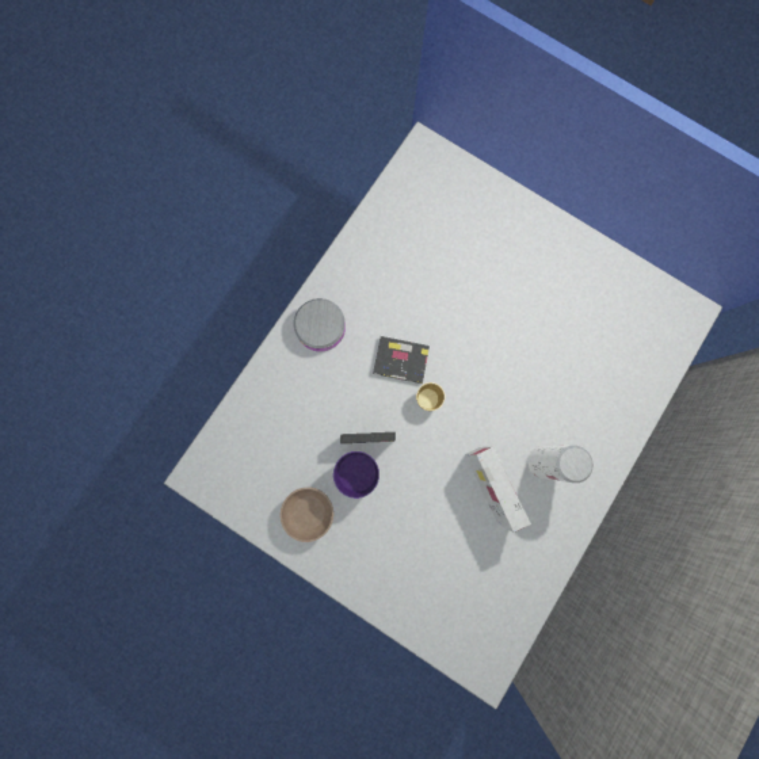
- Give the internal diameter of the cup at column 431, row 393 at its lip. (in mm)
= 44
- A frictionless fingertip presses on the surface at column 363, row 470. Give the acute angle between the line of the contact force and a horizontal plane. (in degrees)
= 90
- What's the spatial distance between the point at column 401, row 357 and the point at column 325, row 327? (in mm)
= 135
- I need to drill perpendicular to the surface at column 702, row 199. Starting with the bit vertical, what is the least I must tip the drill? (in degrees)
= 90
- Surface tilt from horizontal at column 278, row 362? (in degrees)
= 0
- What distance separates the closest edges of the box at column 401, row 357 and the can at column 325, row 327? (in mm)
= 60
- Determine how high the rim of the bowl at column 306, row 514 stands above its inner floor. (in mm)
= 26
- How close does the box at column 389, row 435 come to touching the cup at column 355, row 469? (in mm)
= 13
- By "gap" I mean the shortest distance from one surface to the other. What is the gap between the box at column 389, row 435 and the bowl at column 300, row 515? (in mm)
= 79
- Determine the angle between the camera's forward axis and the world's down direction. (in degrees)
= 8
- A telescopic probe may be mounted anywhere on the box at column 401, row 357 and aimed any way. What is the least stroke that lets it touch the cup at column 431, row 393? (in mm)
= 8
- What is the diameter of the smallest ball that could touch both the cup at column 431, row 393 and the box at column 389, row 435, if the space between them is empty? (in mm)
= 57
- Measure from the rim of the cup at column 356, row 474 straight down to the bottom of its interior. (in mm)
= 61
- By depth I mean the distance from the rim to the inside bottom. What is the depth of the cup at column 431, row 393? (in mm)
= 37
